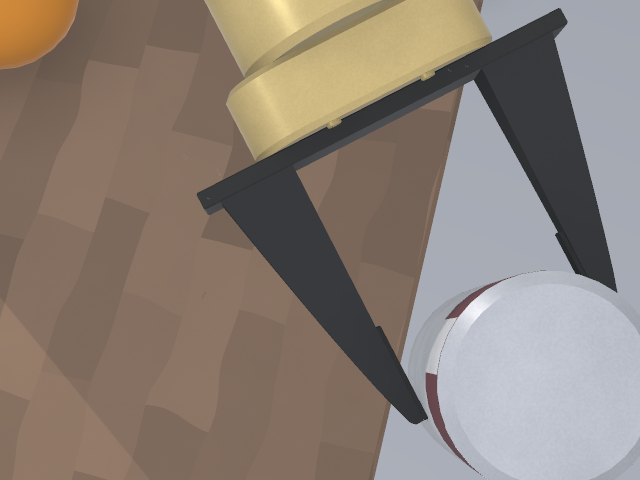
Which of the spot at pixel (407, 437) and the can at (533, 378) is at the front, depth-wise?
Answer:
the can at (533, 378)
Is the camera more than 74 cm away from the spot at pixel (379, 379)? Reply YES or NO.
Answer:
NO
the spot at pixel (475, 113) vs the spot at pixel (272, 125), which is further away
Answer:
the spot at pixel (475, 113)
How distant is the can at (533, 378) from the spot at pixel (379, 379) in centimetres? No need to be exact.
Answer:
around 7 cm
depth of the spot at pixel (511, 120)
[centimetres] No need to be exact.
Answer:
around 48 cm
